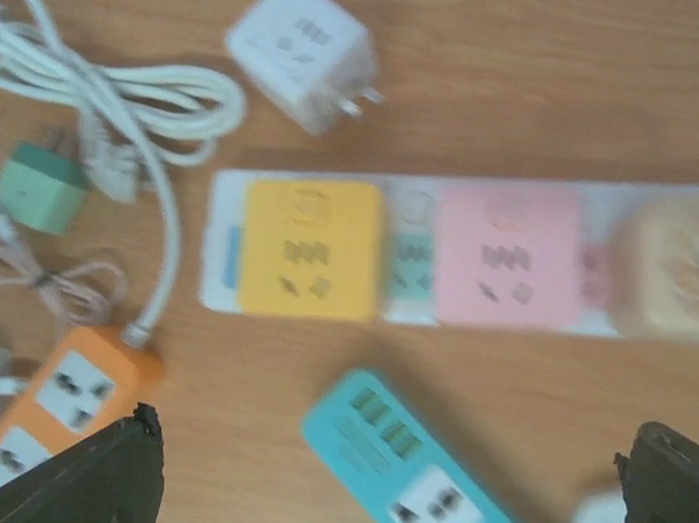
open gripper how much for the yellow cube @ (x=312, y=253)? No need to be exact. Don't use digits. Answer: Six centimetres
